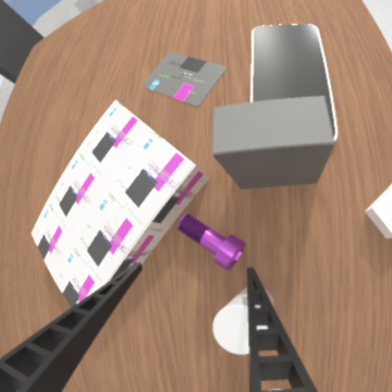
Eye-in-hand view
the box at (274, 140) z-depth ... 10.8 centimetres
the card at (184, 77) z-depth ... 23.5 centimetres
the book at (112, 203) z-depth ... 19.1 centimetres
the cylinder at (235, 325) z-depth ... 11.1 centimetres
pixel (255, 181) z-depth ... 16.4 centimetres
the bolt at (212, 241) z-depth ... 16.8 centimetres
